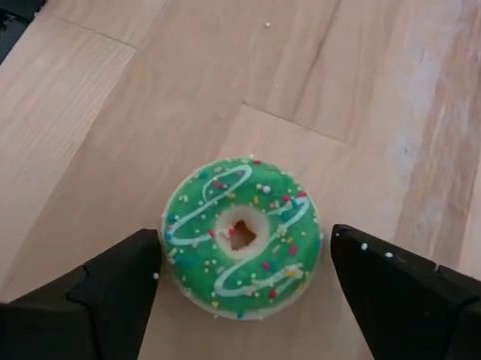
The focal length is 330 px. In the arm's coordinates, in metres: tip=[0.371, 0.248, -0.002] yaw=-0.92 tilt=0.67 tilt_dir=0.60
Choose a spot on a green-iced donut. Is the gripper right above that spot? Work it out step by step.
Green-iced donut: at (238, 200)
Going straight down, the gripper lands at: (247, 236)
Gap right in the picture ≈ -0.006 m
Gap up in the picture ≈ 0.007 m
Picture right, in the arm's axes = (cos(yaw), sin(yaw)) = (cos(-0.92), sin(-0.92)) = (0.606, -0.796)
Picture up, in the arm's axes = (-sin(yaw), cos(yaw)) = (0.796, 0.606)
Move = gap right × picture right + gap up × picture up = -0.006 × (0.606, -0.796) + 0.007 × (0.796, 0.606) = (0.002, 0.009) m
Goal = tip + move = (0.371, 0.248) + (0.002, 0.009) = (0.373, 0.257) m
Length of the move = √(0.002² + 0.009²) = 0.009 m
Lined up (within 0.02 m)? 0.009 < 0.02, so yes
